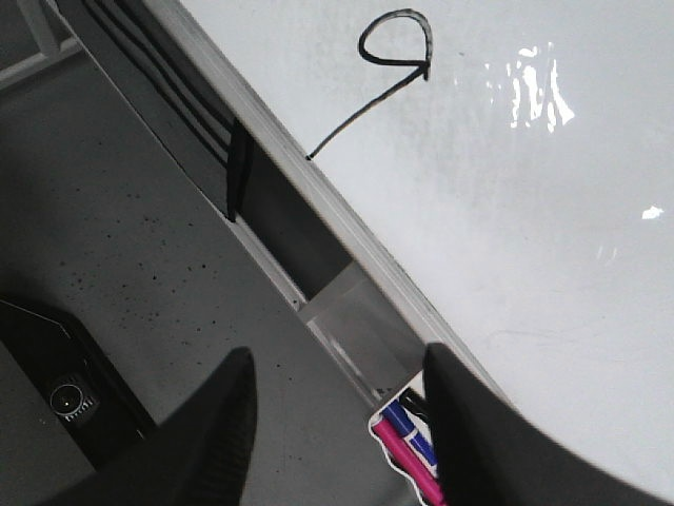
Q1. Relative to the gripper's current aim, how far over and up or down is the marker @ [408, 461]?
A1. Right: 5.9cm, then down: 25.4cm.

Q2. How far ahead of the fingertips is the marker @ [408, 461], measured along the gripper's pointing direction?
A2. 24.4cm.

